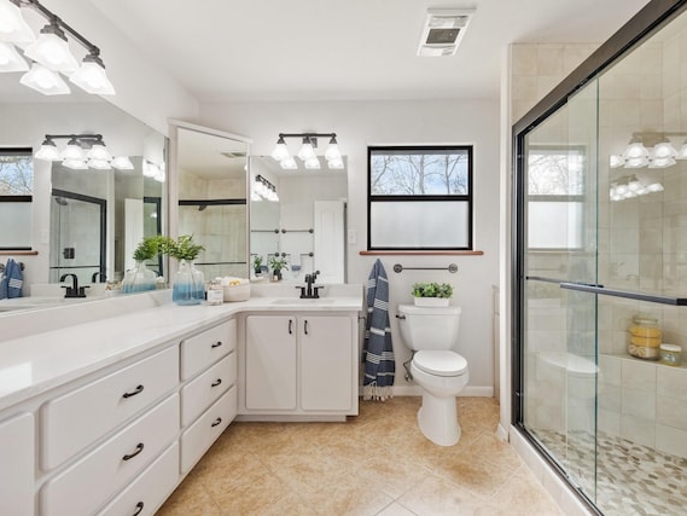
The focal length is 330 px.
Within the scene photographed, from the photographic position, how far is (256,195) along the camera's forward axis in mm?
2697

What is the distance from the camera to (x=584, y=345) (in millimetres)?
1553

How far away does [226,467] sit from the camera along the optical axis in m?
1.77

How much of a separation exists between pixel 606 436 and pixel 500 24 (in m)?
2.19

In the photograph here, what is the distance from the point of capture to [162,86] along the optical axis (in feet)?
7.58

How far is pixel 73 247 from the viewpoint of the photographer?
1633mm

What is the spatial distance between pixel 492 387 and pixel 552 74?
227 cm

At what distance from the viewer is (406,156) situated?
2.79 m

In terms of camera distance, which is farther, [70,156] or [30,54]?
[70,156]

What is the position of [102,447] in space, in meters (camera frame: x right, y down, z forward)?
(-0.78, 0.61, 1.09)

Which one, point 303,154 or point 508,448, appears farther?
point 303,154

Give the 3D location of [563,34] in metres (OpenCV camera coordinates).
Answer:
(1.29, -1.31, 1.87)

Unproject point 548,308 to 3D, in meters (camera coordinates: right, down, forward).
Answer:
(1.14, 0.28, 1.77)

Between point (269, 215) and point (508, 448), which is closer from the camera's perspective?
point (508, 448)

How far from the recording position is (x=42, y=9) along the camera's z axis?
132 cm

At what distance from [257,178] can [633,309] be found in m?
2.57

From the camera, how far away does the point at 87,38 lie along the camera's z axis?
1.74 m

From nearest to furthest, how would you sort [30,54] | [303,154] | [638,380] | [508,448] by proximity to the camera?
[30,54]
[638,380]
[508,448]
[303,154]

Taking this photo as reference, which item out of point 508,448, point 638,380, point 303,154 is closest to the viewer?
point 638,380

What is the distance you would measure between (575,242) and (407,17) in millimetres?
1466

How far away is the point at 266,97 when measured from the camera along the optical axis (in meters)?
2.65

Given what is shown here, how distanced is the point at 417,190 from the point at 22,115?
7.87ft

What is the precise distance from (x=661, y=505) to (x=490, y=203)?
1.97 metres
